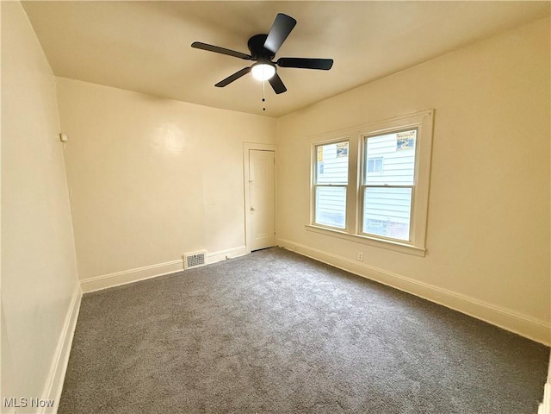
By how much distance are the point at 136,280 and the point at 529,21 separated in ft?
16.7

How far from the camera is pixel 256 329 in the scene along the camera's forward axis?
7.13ft

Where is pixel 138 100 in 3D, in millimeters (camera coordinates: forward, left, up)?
(3195, 1939, 1501)

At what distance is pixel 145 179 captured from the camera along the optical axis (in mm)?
3332

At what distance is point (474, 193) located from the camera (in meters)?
2.26

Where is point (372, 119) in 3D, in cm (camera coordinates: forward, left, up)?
(305, -131, 118)

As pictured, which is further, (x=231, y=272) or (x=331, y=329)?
(x=231, y=272)

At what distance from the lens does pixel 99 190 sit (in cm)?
300

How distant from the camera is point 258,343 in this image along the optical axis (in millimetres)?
1973

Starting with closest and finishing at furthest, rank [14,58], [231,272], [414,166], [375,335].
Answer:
[14,58] → [375,335] → [414,166] → [231,272]

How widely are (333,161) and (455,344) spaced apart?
2.68 m

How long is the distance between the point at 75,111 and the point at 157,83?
3.41 ft

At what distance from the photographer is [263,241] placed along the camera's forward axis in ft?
15.6

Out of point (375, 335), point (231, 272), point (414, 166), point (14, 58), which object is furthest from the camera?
point (231, 272)

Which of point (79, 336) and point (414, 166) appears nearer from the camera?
point (79, 336)

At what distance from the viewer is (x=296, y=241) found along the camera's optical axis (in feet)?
14.7

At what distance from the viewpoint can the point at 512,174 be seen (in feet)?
6.68

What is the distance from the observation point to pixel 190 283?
319cm

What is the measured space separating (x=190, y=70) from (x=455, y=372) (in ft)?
12.2

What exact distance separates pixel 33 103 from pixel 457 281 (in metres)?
4.19

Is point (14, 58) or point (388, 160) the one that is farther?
point (388, 160)

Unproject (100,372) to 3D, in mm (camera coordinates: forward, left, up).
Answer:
(1696, 1313, -1236)

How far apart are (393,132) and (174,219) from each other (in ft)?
11.1
